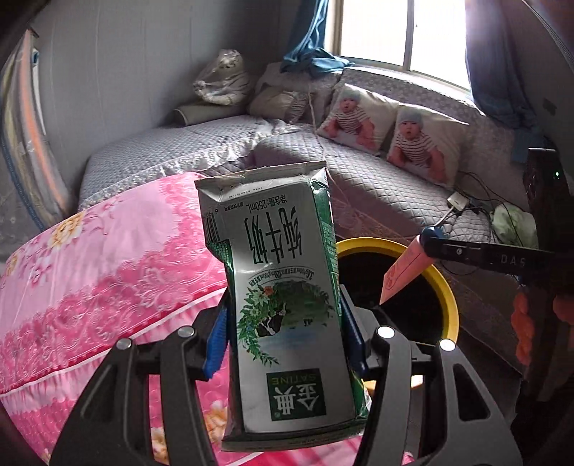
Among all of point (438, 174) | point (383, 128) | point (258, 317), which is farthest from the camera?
point (383, 128)

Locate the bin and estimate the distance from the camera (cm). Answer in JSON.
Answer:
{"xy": [447, 287], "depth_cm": 30.4}

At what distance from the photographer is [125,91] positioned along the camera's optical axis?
108.1cm

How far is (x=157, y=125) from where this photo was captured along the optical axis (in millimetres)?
1461

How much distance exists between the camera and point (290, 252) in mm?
106

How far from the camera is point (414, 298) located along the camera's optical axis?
0.361m

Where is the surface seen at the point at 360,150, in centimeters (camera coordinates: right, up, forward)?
(38.8, 43.5, 106.3)

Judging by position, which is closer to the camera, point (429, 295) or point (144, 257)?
point (144, 257)

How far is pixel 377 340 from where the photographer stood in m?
0.072

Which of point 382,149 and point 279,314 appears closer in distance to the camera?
point 279,314

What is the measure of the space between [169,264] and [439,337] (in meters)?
0.434

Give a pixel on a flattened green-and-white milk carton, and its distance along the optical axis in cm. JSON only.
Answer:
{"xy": [283, 287], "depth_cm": 10.1}

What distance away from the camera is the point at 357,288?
1.370ft

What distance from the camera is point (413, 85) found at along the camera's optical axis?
0.941m

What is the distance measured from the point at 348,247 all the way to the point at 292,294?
0.969 feet

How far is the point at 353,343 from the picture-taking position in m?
0.079

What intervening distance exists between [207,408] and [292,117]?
5.110ft

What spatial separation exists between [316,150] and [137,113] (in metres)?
1.484

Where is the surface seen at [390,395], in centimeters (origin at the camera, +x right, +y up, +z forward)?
(3.0, -4.7, 4.6)
